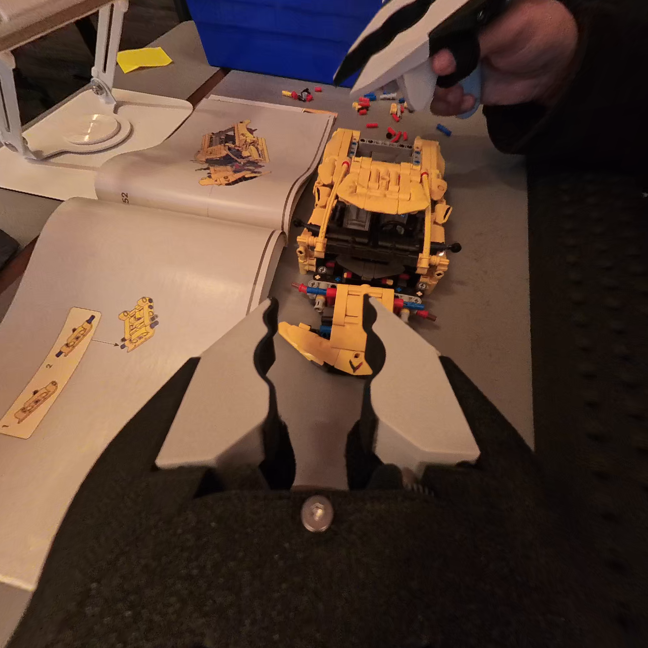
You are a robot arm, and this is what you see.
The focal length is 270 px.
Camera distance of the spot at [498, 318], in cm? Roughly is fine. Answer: 23
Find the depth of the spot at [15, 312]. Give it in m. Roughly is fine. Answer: 0.21
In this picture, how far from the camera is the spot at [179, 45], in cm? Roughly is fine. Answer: 48
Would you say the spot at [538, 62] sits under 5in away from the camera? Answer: no
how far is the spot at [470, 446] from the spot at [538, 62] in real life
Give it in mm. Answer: 339
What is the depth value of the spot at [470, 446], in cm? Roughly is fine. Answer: 7
